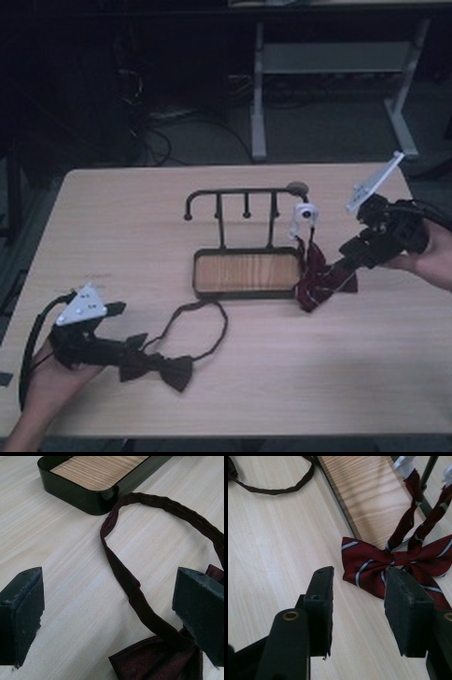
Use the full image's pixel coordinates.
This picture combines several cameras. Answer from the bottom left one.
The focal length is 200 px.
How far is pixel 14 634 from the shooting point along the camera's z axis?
6.5cm

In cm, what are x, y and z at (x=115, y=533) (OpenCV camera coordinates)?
(0.3, -3.5, 20.6)

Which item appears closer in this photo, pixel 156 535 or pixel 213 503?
pixel 156 535

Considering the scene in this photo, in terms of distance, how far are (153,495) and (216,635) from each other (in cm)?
18.0

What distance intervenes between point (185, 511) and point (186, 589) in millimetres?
145

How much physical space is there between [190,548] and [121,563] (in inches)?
2.88

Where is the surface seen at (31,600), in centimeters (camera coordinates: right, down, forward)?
(-3.2, 1.3, 7.8)

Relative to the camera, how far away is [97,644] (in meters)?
0.14

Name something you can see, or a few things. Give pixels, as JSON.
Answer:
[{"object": "dark bow tie", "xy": [155, 658]}]

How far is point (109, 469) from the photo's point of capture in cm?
25.4

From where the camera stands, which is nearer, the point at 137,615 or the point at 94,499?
the point at 137,615

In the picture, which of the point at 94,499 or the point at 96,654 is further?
the point at 94,499

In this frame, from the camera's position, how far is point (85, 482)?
9.28 inches

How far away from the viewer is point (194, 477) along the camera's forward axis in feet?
0.89

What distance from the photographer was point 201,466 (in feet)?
0.94

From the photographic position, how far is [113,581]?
6.84 inches

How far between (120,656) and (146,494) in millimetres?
168

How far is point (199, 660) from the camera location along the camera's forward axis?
133mm
